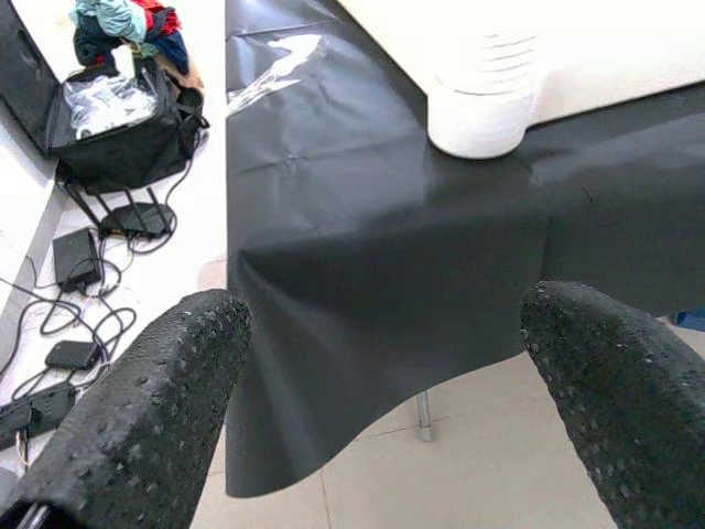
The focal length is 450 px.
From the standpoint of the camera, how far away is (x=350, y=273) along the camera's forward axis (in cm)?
22.0

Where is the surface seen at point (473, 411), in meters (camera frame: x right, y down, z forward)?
(0.226, 0.281, 0.853)

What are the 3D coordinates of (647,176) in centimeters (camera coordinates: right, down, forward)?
(14.4, -4.4, 21.8)

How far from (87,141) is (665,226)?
136.1 cm

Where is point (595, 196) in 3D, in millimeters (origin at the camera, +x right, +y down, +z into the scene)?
(117, -34, 217)

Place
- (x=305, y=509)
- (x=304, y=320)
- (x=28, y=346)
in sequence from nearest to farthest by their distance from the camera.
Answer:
1. (x=304, y=320)
2. (x=305, y=509)
3. (x=28, y=346)

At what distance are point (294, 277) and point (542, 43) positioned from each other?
162mm

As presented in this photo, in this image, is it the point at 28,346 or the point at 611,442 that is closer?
the point at 611,442

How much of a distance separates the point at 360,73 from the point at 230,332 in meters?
0.259

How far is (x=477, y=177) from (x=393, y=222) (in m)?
0.050

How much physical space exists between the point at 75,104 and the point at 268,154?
1.393 m

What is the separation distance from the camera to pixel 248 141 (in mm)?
269

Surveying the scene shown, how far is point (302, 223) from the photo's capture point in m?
0.217

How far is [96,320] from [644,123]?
114.4 centimetres

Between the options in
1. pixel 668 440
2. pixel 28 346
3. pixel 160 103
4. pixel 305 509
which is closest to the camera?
pixel 668 440

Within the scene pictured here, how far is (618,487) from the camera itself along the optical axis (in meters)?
0.070

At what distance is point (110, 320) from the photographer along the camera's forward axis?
1.054 meters

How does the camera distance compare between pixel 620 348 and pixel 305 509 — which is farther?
pixel 305 509

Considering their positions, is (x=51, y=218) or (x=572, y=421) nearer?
(x=572, y=421)

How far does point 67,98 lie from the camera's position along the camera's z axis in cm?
133.9

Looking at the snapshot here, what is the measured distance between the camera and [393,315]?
23.7 centimetres

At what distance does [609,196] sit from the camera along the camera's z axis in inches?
8.59

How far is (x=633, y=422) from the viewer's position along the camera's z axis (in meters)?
0.066
